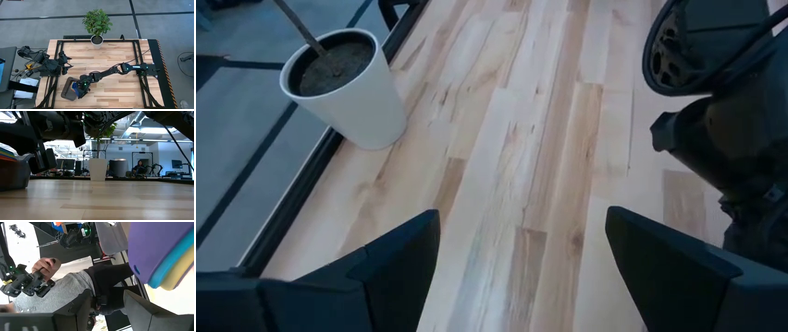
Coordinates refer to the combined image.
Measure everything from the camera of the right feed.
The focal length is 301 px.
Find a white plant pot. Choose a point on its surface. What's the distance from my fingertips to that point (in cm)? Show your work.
Where the fingertips would meet: pixel (522, 219), depth ≈ 11.0 cm
White plant pot: pixel (345, 87), depth ≈ 36.5 cm
Forward = object depth − fingertip depth = 36.5 − 11.0 = 25.5 cm
Right of the fingertips ≈ -19.3 cm
Down from the fingertips ≈ -11.8 cm
Straight-line distance = √(forward² + right² + down²) = √(25.5² + (-19.3)² + (-11.8)²) = 34.1 cm
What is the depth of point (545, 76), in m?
0.521
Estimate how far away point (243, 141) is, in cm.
193.9
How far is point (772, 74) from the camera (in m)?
0.158
